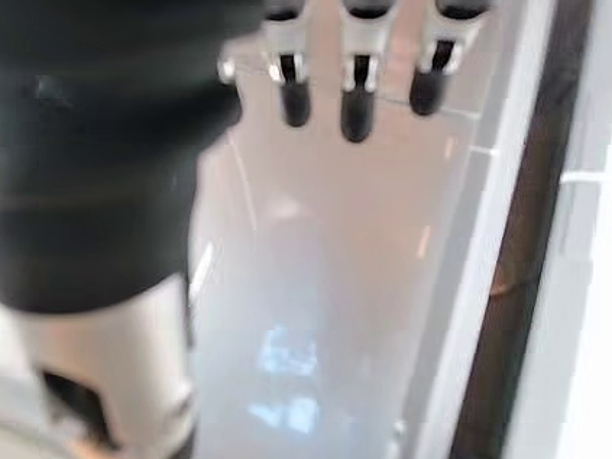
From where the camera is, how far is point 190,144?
0.064 metres

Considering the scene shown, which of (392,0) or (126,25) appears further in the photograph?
(392,0)

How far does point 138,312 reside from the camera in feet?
0.230

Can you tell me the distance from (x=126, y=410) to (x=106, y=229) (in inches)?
1.34

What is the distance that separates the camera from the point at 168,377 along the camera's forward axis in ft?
0.259

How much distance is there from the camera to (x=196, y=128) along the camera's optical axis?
63 mm

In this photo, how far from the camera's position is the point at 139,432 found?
80 mm

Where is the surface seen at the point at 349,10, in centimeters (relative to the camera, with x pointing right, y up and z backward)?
(1.5, 7.4, -15.6)

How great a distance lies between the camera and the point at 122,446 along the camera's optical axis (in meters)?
0.081

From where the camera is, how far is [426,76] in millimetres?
165

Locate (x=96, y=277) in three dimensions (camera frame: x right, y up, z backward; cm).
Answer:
(-3.1, -0.7, -6.6)

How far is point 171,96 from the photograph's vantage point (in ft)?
0.199

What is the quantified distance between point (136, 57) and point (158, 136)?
0.010m

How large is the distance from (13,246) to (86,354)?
0.065 ft

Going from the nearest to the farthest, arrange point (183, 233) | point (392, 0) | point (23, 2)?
point (23, 2)
point (183, 233)
point (392, 0)

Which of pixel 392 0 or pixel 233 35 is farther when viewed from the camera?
pixel 392 0

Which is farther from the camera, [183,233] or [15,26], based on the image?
[183,233]

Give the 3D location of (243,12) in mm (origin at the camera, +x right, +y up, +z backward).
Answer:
(-8, 29, -61)

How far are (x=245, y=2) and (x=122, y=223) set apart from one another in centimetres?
3.4

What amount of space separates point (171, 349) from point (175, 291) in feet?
0.035

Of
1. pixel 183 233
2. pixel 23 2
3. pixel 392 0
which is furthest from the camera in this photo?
pixel 392 0

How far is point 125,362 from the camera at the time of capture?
7.3 centimetres
